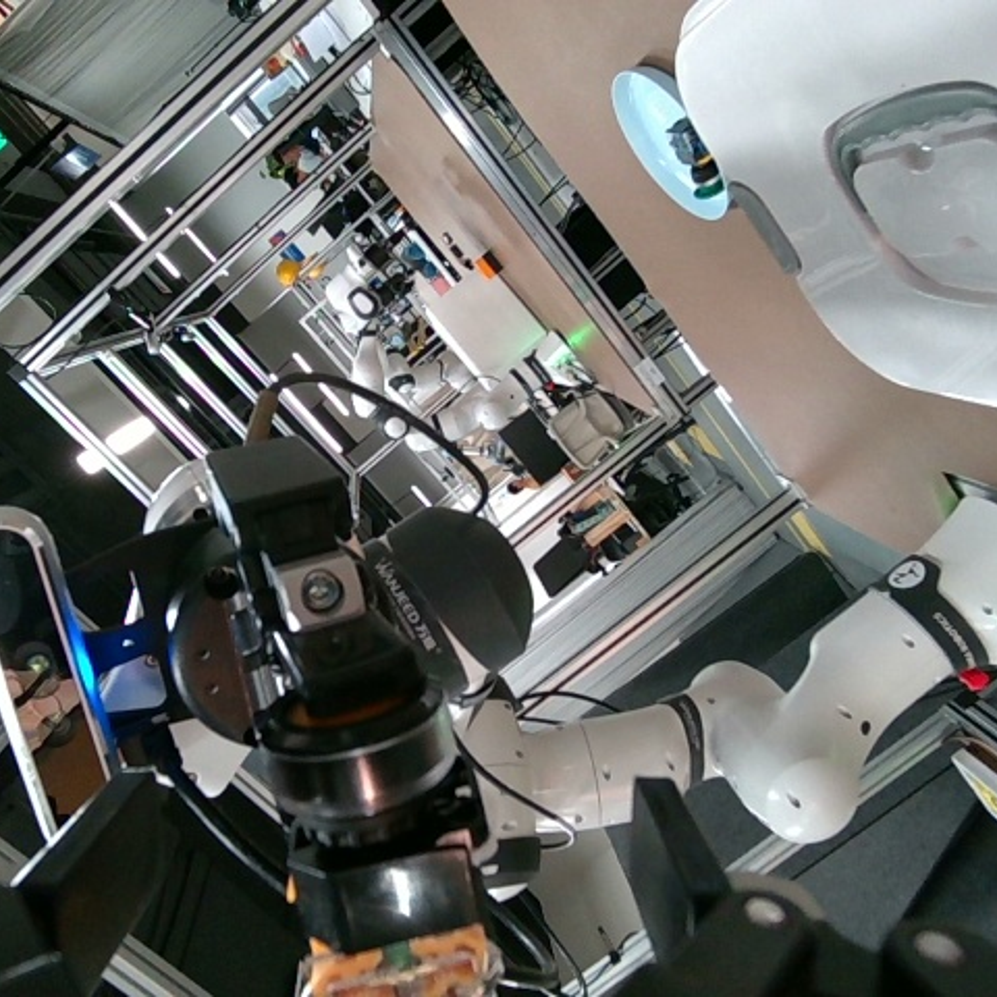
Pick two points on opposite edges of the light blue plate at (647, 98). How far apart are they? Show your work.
Actual size ≈ 17.7 cm
Edge pixels: (631, 70), (701, 216)
Size in pixels = √((701 − 631)² + (216 − 70)²) = 162 px
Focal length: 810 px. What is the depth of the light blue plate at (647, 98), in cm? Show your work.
Depth = focal length × actual size / size in pixels = 810 × 17.7 / 162 = 88.5 cm
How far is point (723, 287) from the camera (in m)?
1.062
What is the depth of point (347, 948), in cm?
16.3
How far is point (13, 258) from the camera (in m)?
1.213
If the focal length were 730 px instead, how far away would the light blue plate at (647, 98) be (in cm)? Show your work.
Depth = focal length × actual size / size in pixels = 730 × 17.7 / 162 = 79.8 cm
